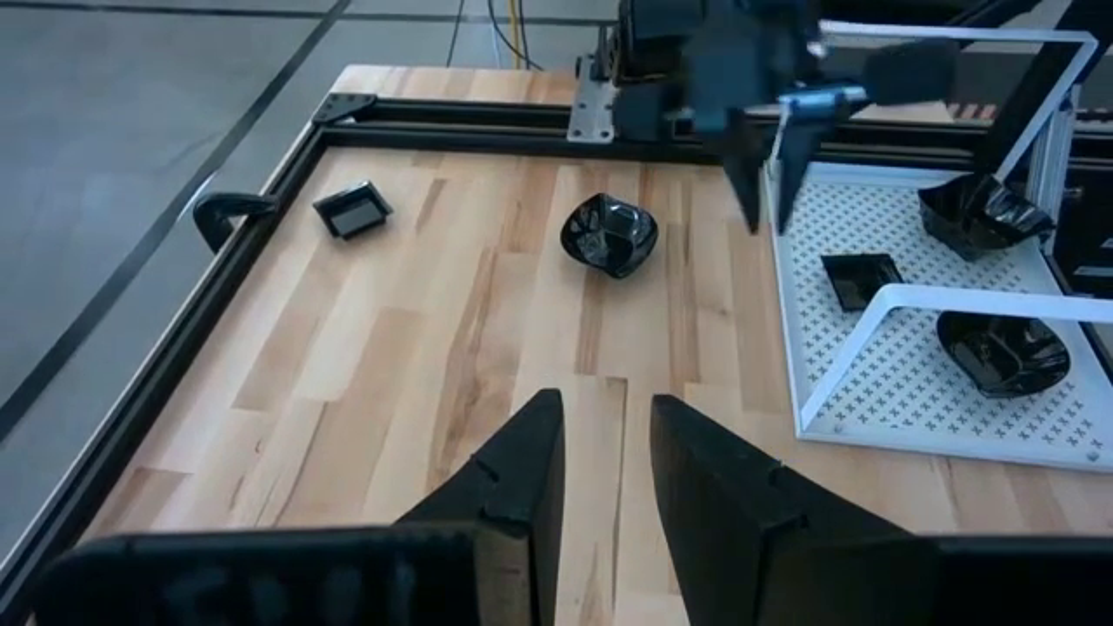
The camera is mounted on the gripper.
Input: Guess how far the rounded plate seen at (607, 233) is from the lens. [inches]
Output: About 20.3in.
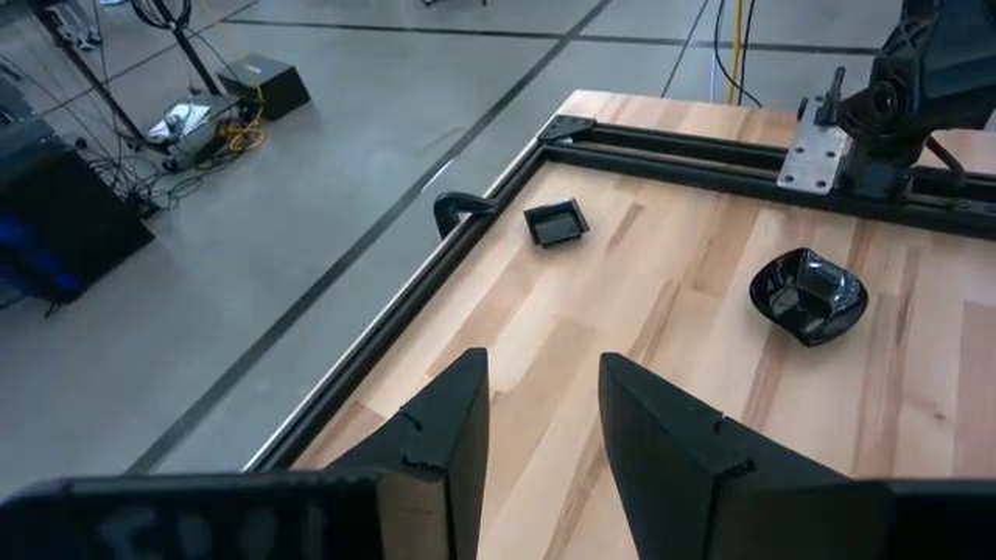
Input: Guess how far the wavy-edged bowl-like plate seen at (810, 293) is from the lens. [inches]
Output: About 16.7in.
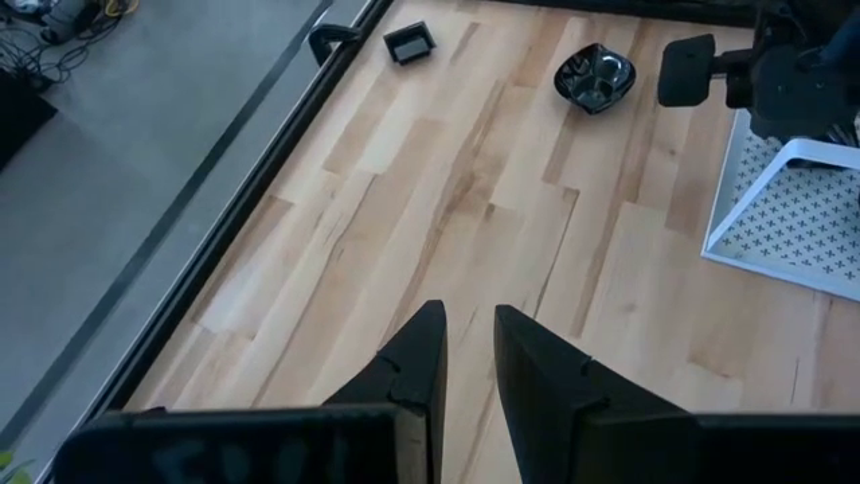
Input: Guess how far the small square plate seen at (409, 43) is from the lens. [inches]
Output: About 23.7in.
